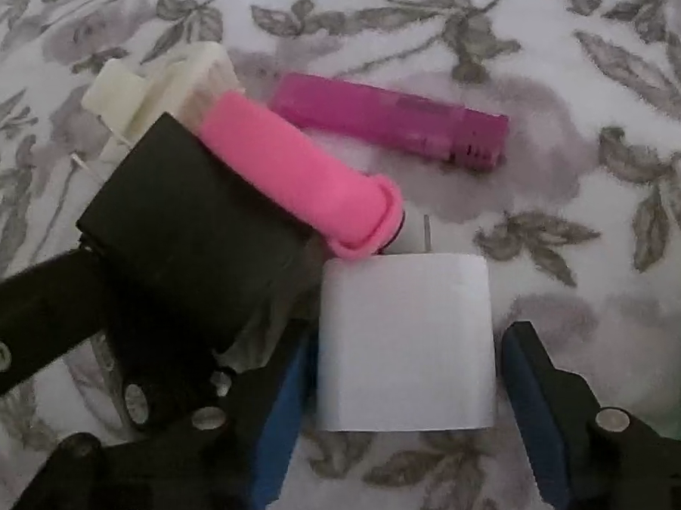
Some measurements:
how wide the white plastic cube-shaped plug adapter is? Measure in inches.
Answer:
about 1.6 inches
Which sits further from the lens, the white plastic cube-shaped plug adapter or the magenta translucent lighter?
Answer:
the magenta translucent lighter
